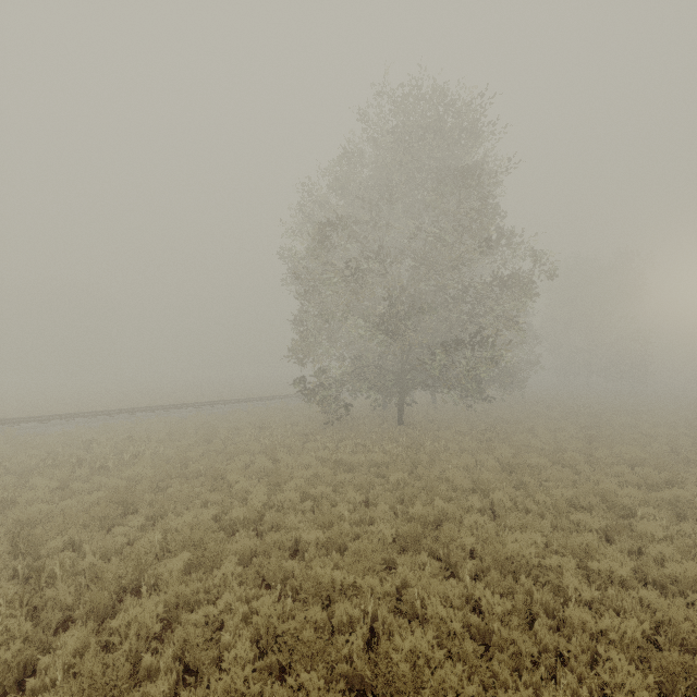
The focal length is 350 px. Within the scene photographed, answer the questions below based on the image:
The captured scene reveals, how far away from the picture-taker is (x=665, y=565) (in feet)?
21.5

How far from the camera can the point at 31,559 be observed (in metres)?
7.00

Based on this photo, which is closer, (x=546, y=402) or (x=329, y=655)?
(x=329, y=655)

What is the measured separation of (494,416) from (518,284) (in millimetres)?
9749

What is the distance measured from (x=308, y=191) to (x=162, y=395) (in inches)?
1078

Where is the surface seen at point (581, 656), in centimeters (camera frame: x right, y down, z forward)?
(306, 405, 459)

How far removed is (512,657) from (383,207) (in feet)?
50.4

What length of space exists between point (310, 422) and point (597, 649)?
55.7 feet

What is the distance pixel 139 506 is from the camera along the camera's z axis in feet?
31.2

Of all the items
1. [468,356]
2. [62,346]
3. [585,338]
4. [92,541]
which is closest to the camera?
[92,541]

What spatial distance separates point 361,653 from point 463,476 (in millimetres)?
7913

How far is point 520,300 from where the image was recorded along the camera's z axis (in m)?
17.1

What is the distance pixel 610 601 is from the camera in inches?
222

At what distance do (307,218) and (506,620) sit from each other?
59.7 ft

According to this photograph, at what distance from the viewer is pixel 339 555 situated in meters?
6.79

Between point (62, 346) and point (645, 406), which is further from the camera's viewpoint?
point (62, 346)

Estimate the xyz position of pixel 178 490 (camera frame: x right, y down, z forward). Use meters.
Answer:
(-5.14, 4.29, 10.52)

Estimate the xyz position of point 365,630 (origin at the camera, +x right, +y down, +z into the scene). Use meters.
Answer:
(0.24, 3.96, 4.91)

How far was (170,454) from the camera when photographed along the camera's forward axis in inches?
562

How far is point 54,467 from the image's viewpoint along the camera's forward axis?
1228cm

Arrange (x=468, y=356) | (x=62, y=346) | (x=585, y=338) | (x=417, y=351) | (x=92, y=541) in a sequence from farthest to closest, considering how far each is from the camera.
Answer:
(x=62, y=346) > (x=585, y=338) > (x=417, y=351) > (x=468, y=356) > (x=92, y=541)

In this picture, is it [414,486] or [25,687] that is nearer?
[25,687]
